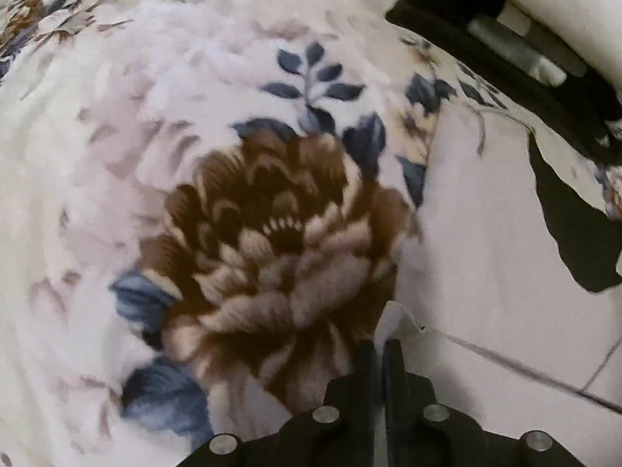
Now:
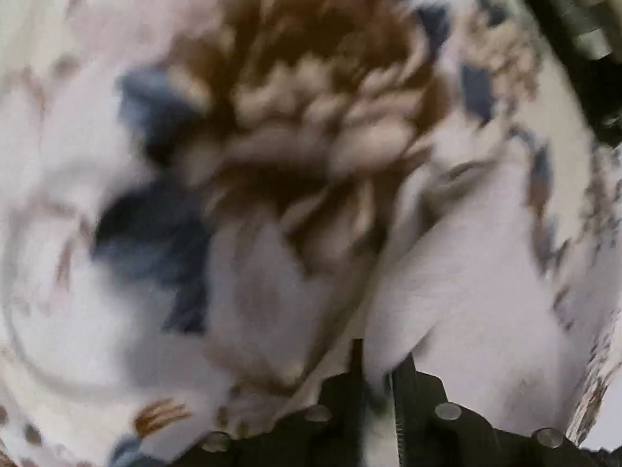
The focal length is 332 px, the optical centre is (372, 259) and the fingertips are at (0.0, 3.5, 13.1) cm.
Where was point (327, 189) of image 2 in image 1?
[297, 337]
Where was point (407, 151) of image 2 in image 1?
[373, 277]
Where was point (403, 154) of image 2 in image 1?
[368, 281]
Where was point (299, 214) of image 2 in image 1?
[275, 365]
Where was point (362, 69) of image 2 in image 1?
[298, 224]
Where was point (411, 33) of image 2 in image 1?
[341, 164]
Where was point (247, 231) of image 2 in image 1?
[233, 389]
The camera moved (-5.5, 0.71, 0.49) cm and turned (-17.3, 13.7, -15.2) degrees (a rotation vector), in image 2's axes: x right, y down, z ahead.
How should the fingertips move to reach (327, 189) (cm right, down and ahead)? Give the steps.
Same point in image 1: (297, 337)
Lens distortion: small
With the camera's turn undone = (297, 337) rotated by (17.3, -13.7, 15.2) degrees = (203, 203)
Disparity in x = 203 - 327 = -124 px
Pixels from centre = 203 - 372 = -169 px
Depth = (focal length * move right - pixels from centre * move ahead) / disparity = (332 * (-5.5) - (-169) * 0.49) / (-124) = (-1826 - (-82.81)) / (-124) = -1743.19 / (-124) = 14.1 cm
Right of the camera = (x - centre x) * depth / focal length = (327 - 372) * 14.1 / 332 = -1.9 cm
Down from the camera = (y - centre y) * depth / focal length = (189 - 259) * 14.1 / 332 = -3.0 cm
From the fingertips = (right, down, depth) - fingertips = (-1.9, -3.0, 14.1) - (0.0, 3.5, 13.1) = (-1.9, -6.5, 1.0) cm
If I closed now, would that point be between the fingertips? no
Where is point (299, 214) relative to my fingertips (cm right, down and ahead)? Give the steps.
Same point in image 1: (275, 365)
Lens distortion: small
With the camera's turn undone = (275, 365) rotated by (17.3, -13.7, 15.2) degrees = (173, 226)
Disparity in x = 173 - 299 = -126 px
Pixels from centre = 173 - 372 = -199 px
Depth = (focal length * move right - pixels from centre * move ahead) / disparity = (332 * (-5.5) - (-199) * 0.49) / (-126) = (-1826 - (-97.51)) / (-126) = -1728.49 / (-126) = 13.7 cm
Right of the camera = (x - centre x) * depth / focal length = (299 - 372) * 13.7 / 332 = -3.0 cm
Down from the camera = (y - centre y) * depth / focal length = (214 - 259) * 13.7 / 332 = -1.9 cm
From the fingertips = (right, down, depth) - fingertips = (-3.0, -1.9, 13.7) - (0.0, 3.5, 13.1) = (-3.0, -5.4, 0.6) cm
If I closed now, would that point be between the fingertips? no
